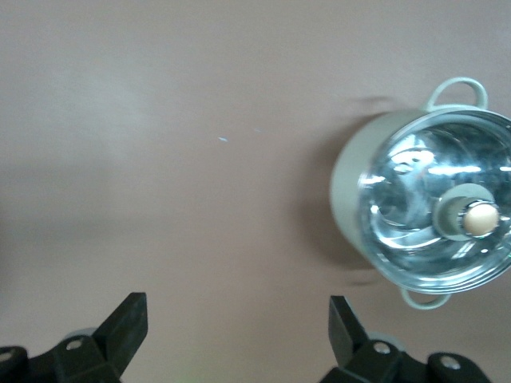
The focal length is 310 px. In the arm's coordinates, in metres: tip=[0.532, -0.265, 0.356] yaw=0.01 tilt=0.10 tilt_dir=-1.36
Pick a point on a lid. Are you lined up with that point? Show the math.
Lid: pixel (435, 187)
Spot straight below the gripper: (247, 192)
Gap right in the image ~ 0.242 m
Gap up in the image ~ 0.024 m
Image right, in the arm's axes = (cos(yaw), sin(yaw)) = (cos(0.01), sin(0.01)) = (1.000, 0.010)
Image up, in the arm's axes = (-sin(yaw), cos(yaw)) = (-0.010, 1.000)
Move = gap right * image right + gap up * image up = 0.242 * (1.000, 0.010) + 0.024 * (-0.010, 1.000) = (0.242, 0.026) m
Target = tip + move = (0.532, -0.265) + (0.242, 0.026) = (0.774, -0.239) m
Length of the move = sqrt(0.242**2 + 0.026**2) = 0.243 m
Lined up (within 0.02 m)? 0.243 >= 0.02, so no
